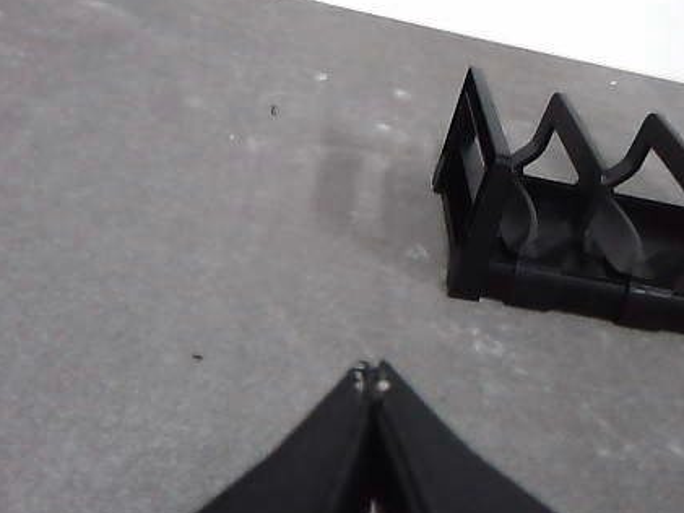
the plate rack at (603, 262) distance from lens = 39cm
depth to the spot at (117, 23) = 57cm
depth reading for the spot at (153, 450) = 26cm
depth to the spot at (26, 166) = 38cm
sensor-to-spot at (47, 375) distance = 27cm
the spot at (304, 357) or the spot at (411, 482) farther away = The spot at (304, 357)
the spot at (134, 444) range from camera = 26cm
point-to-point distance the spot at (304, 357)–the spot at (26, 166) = 18cm
